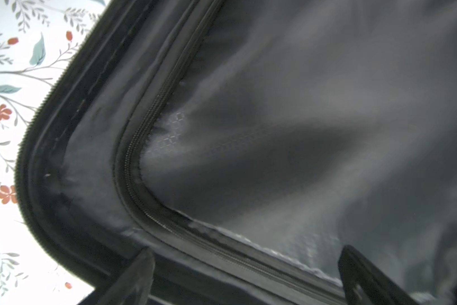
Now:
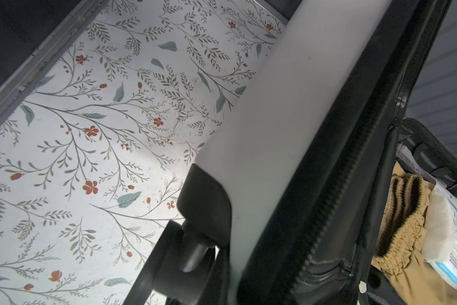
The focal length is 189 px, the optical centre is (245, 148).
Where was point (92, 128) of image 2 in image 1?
[2, 108]
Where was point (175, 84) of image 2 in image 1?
hidden
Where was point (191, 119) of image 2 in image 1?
hidden
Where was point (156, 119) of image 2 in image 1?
hidden
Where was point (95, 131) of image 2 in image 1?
[8, 112]
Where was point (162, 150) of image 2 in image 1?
hidden
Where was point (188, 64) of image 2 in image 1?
out of view
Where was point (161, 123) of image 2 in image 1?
hidden
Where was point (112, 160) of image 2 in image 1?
hidden
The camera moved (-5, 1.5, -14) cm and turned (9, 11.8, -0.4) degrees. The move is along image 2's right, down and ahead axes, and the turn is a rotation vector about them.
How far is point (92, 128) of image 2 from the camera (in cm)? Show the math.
Same point in image 1: (2, 108)
Lens distortion: small
With the camera's turn undone = (2, 108) rotated by (-9, -11.8, 0.4) degrees = (-130, 127)
Shift in x = -130 - 92 = -222 px
Pixels from centre = -130 - 245 = -375 px
Depth = (focal length * move right - pixels from centre * move ahead) / shift = (189 * (-5) - (-375) * (-14)) / (-222) = (-945 - 5250) / (-222) = -6195 / (-222) = 27.9 cm
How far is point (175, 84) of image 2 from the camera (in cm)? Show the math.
Same point in image 1: hidden, so can't triangulate
Estimated depth: about 33.4 cm
